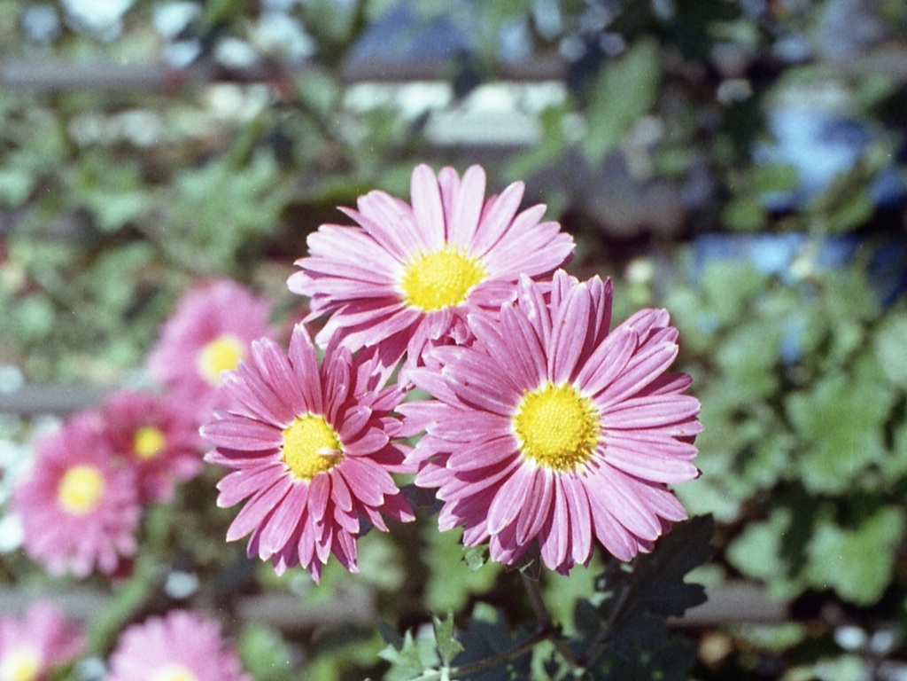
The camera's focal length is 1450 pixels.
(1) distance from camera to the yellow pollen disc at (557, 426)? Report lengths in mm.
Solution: 246 mm
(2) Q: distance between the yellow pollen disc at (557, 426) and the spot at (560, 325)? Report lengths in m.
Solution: 0.02 m
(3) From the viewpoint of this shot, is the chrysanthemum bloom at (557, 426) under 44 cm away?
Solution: Yes
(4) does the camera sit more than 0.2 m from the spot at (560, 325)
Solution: Yes
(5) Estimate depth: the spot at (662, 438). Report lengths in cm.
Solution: 24 cm
